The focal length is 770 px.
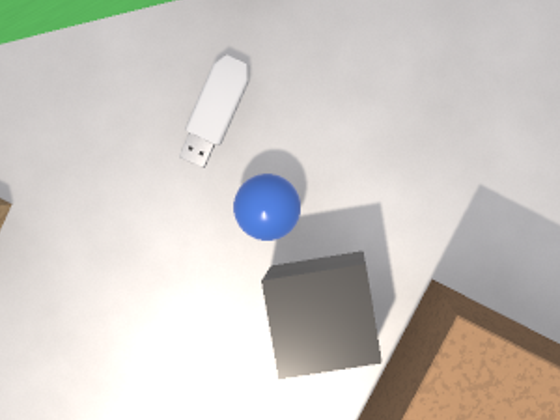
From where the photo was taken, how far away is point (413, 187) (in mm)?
344

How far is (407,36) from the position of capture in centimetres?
33.9

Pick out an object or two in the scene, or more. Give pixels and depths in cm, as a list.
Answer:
- ball [267, 208]: 32.1 cm
- block [322, 316]: 31.0 cm
- plug [215, 109]: 34.1 cm

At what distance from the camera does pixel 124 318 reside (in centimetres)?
35.9

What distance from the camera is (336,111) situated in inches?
13.56

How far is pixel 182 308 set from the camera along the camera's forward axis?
0.357 m
